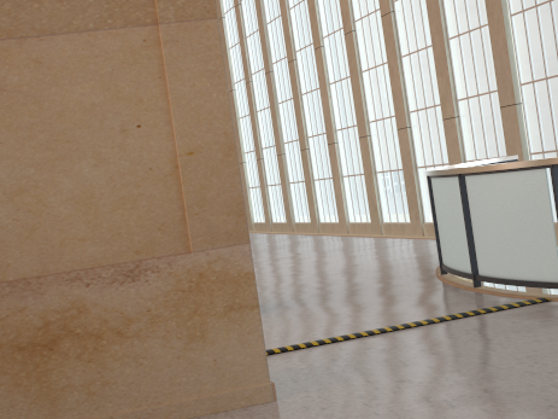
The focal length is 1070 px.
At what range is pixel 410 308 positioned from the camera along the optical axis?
1449 cm

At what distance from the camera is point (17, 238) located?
9186 millimetres

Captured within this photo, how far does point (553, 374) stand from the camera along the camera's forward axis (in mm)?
9184

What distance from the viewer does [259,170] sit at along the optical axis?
48335 millimetres

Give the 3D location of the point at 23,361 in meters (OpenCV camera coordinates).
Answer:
(-2.19, 1.30, 9.16)

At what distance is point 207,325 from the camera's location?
9.62 m

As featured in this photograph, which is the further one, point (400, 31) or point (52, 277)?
point (400, 31)

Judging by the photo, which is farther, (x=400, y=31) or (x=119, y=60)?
(x=400, y=31)

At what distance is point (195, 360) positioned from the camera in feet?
31.4

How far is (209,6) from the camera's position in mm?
9657

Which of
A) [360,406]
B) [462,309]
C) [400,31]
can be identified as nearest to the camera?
[360,406]

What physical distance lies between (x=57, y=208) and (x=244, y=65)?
1557 inches

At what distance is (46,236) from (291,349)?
4.05 meters

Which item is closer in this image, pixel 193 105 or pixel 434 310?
pixel 193 105

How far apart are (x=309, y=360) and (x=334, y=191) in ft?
90.7

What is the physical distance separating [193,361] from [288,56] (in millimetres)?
33187

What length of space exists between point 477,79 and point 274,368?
17.8 meters

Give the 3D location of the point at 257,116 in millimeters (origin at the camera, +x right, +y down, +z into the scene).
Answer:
(-975, -4176, 47839)

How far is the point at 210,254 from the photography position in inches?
379

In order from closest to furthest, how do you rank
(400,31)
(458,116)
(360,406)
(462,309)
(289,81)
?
1. (360,406)
2. (462,309)
3. (458,116)
4. (400,31)
5. (289,81)

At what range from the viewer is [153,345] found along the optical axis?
31.1ft

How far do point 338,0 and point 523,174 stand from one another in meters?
23.6

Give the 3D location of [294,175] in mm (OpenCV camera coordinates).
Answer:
(646, -1397, 43942)
